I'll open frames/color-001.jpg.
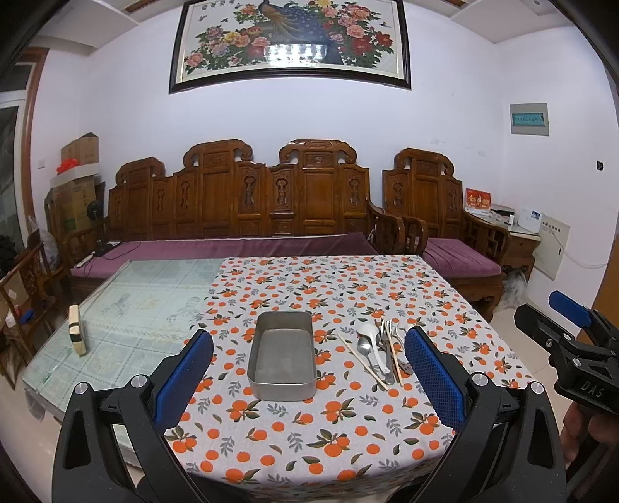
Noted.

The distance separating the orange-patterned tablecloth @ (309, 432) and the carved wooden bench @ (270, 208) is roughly 1406 mm.
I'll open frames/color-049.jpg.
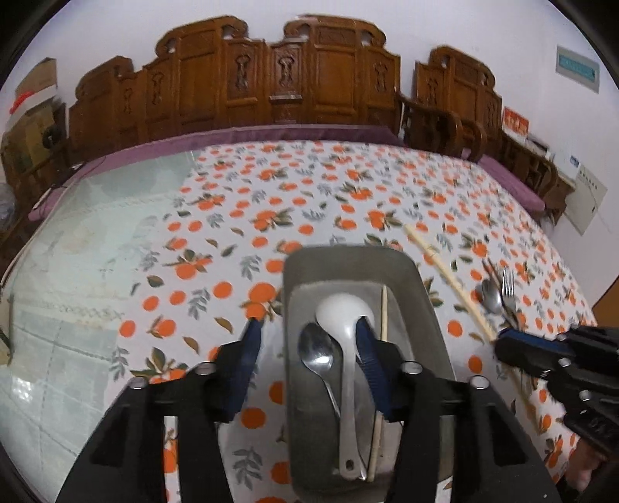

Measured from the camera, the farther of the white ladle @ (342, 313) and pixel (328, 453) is the white ladle @ (342, 313).
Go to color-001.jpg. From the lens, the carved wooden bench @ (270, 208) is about 1543 mm away.
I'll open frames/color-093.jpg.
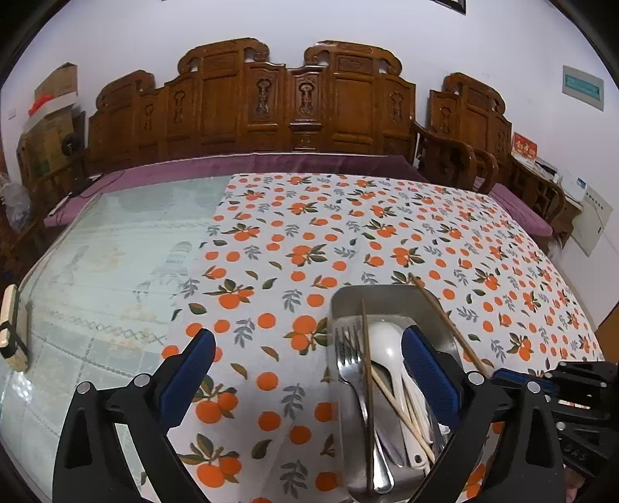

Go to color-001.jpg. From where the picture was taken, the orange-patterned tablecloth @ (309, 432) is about 316 mm away.
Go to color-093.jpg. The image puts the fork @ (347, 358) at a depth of 221 mm.
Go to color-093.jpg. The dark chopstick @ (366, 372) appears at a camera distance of 210 mm.
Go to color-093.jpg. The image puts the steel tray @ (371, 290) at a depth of 250 mm.
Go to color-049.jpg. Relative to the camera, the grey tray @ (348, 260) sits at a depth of 231 mm.
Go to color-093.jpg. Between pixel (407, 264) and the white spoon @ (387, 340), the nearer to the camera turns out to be the white spoon @ (387, 340).
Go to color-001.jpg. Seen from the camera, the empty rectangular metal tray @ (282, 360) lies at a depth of 469 mm.
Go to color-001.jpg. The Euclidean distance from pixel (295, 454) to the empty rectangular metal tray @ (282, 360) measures 213 mm.
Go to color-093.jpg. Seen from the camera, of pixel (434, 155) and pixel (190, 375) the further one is pixel (434, 155).
